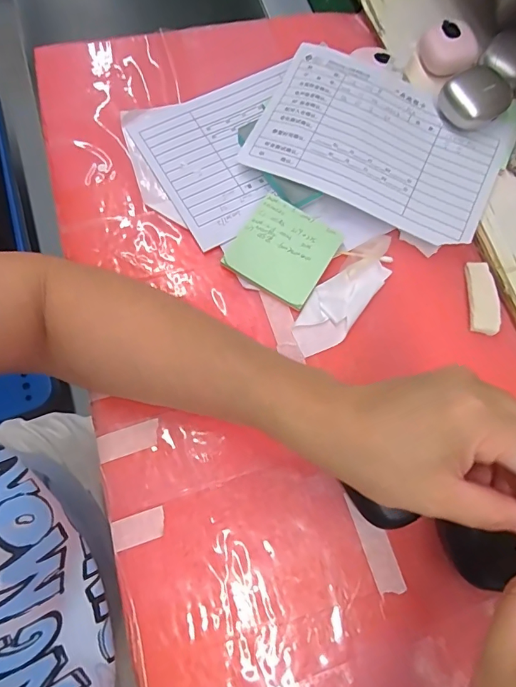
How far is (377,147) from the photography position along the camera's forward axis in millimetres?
381

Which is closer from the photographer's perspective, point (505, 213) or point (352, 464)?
point (352, 464)

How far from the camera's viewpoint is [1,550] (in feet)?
0.65

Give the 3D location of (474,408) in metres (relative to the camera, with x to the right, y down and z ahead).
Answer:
(0.098, 0.029, 0.199)

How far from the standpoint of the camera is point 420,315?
0.36m

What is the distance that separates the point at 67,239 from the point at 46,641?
11.35 inches

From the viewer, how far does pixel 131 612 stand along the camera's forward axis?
0.946 ft

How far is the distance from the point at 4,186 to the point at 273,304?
3.438 feet

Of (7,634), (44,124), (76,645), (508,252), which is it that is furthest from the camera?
(44,124)

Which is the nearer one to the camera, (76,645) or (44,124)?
(76,645)

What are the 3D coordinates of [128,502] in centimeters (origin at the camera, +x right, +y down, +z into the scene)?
(-9.0, 11.1, 30.7)

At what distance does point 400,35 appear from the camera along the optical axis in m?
0.44

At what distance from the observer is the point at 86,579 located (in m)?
0.26

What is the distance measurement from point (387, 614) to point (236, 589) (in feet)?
0.34

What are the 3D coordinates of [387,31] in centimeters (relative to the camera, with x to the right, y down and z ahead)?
(13.0, -31.3, 44.1)

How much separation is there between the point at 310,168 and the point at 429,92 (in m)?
0.15

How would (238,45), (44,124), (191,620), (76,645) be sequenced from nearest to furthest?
(76,645) < (191,620) < (44,124) < (238,45)

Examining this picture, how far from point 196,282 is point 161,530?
19.0cm

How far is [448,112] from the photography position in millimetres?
385

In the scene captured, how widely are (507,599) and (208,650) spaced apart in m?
0.18

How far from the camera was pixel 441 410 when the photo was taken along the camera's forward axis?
8.05 inches

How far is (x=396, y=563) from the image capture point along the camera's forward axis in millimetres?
308
